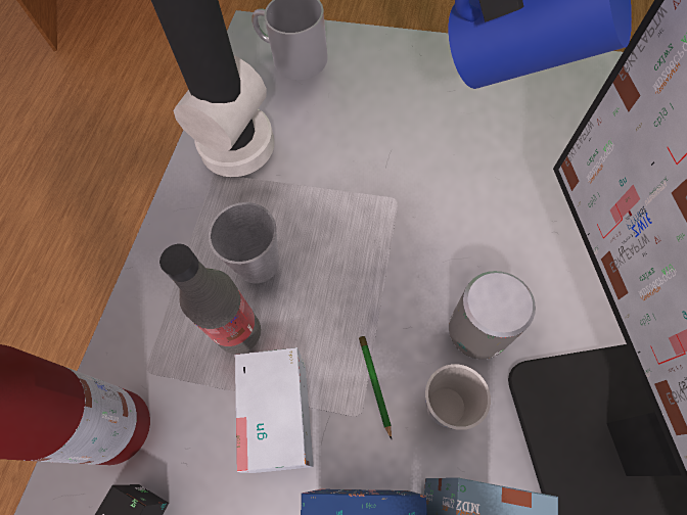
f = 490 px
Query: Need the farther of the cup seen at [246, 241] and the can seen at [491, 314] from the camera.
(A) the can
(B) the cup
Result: (B) the cup
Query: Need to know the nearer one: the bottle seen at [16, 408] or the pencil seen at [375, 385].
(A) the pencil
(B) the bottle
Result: (B) the bottle
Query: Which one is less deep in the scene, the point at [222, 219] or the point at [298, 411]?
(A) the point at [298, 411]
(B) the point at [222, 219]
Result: (A) the point at [298, 411]
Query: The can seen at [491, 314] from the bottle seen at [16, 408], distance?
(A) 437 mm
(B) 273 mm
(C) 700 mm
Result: (A) 437 mm
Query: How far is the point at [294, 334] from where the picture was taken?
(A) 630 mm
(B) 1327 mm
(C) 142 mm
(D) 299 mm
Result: (A) 630 mm
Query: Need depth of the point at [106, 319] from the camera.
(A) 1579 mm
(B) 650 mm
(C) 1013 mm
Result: (B) 650 mm
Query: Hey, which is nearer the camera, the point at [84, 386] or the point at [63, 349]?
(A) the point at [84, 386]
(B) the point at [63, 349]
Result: (A) the point at [84, 386]
